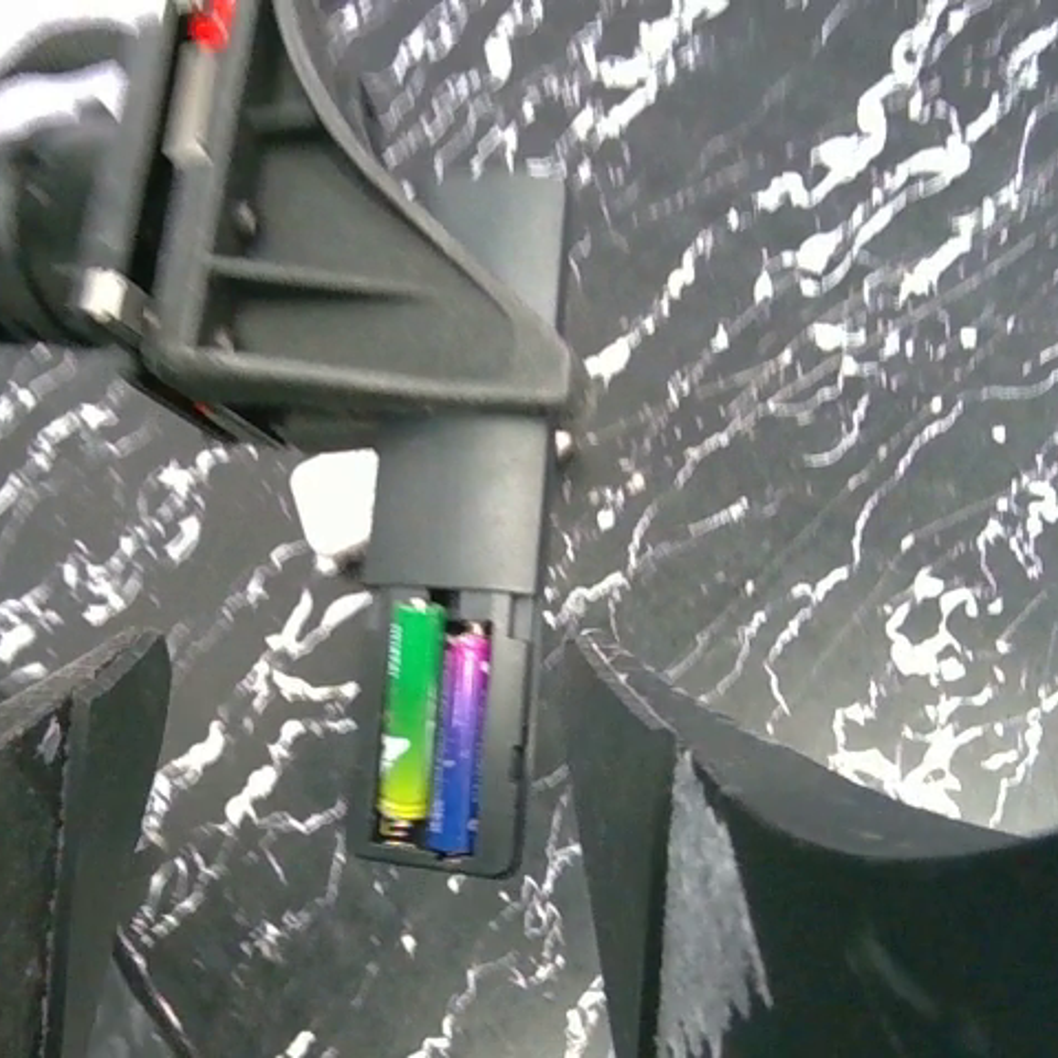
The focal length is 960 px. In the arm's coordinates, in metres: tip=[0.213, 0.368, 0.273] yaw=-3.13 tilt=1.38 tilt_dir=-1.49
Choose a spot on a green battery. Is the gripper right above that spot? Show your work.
Green battery: at (417, 627)
Spot straight below the gripper: (448, 733)
Offset right in the picture ≈ -0.004 m
Offset up in the picture ≈ 0.020 m
Picture right, in the arm's axes = (cos(yaw), sin(yaw)) = (cos(-3.13), sin(-3.13)) = (-1.000, -0.012)
Picture up, in the arm's axes = (-sin(yaw), cos(yaw)) = (0.012, -1.000)
Move = offset right * picture right + offset up * picture up = -0.004 * (-1.000, -0.012) + 0.020 * (0.012, -1.000) = (0.004, -0.020) m
Goal = tip + move = (0.213, 0.368) + (0.004, -0.020) = (0.217, 0.348) m
Length of the move = sqrt(0.004^2 + (-0.020)^2) = 0.02040 m
Lined up (within 0.02 m)? 0.02040 >= 0.02, so no
